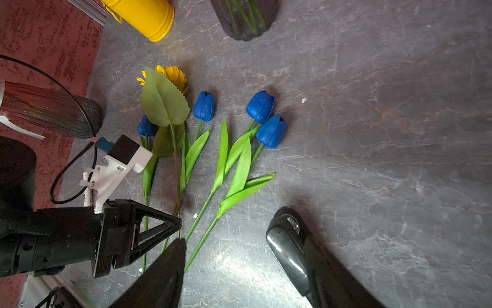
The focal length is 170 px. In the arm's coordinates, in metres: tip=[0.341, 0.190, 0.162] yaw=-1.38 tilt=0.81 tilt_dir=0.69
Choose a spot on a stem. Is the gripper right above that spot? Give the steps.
Stem: at (205, 235)
Where the gripper would land: (284, 223)
Offset right in the picture ~ -0.136 m
Offset up in the picture ~ -0.034 m
Picture right, in the arm's axes = (cos(yaw), sin(yaw)) = (cos(-1.38), sin(-1.38)) = (0.190, -0.982)
Picture up, in the arm's axes = (-sin(yaw), cos(yaw)) = (0.982, 0.190)
Move = offset right * picture right + offset up * picture up = -0.136 * (0.190, -0.982) + (-0.034) * (0.982, 0.190) = (-0.059, 0.127) m
Target = tip + move = (0.341, 0.190) + (-0.059, 0.127) = (0.282, 0.317) m
Length of the move = sqrt((-0.059)**2 + 0.127**2) = 0.140 m
Lined up (within 0.02 m)? 0.140 >= 0.02, so no
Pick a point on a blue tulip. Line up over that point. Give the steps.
Blue tulip: at (262, 103)
Where the gripper would land: (284, 223)
Offset right in the picture ~ -0.030 m
Offset up in the picture ~ 0.140 m
Picture right, in the arm's axes = (cos(yaw), sin(yaw)) = (cos(-1.38), sin(-1.38)) = (0.190, -0.982)
Picture up, in the arm's axes = (-sin(yaw), cos(yaw)) = (0.982, 0.190)
Move = offset right * picture right + offset up * picture up = -0.030 * (0.190, -0.982) + 0.140 * (0.982, 0.190) = (0.132, 0.056) m
Target = tip + move = (0.341, 0.190) + (0.132, 0.056) = (0.473, 0.246) m
Length of the move = sqrt(0.132**2 + 0.056**2) = 0.143 m
Lined up before the move (within 0.02 m)? 0.143 >= 0.02, so no
